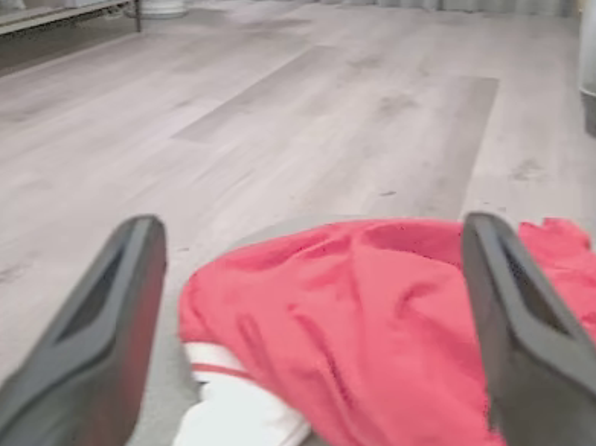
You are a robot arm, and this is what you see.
**Quick check: how far is the point at (409, 378) from the point at (337, 242) (m)? Digits only.**
0.13

**What distance separates the garment at pixel (389, 350) from the camera (m)? Digits only.**
0.29

**which one closer to camera, the point at (337, 242) or the point at (253, 140)?**
point at (337, 242)

**What's the straight distance from the point at (508, 133) over to the garment at pixel (389, 350) (m)? Digits only.**
1.69

**Estimate depth: the point at (508, 133). Use m. Digits only.**
1.88

**Depth of the point at (409, 378) from the viewer (m)? Digits only.**
0.28

